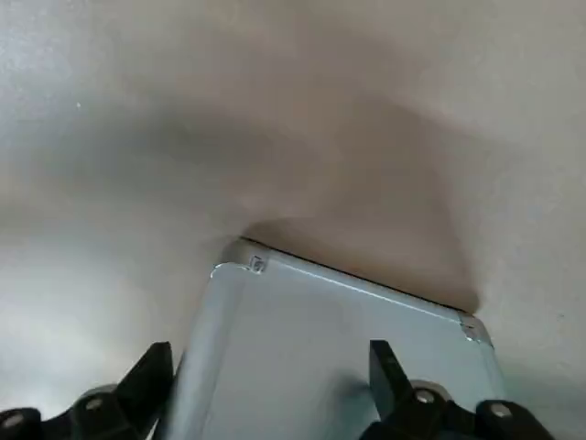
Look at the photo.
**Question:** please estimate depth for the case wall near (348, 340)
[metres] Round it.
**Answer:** 0.16 metres

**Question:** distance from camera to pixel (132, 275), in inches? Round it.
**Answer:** 9 inches

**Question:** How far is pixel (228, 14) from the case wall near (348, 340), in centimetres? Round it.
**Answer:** 14 centimetres

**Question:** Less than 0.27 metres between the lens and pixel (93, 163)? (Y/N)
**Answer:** Y

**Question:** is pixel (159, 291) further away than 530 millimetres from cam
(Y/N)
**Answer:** N

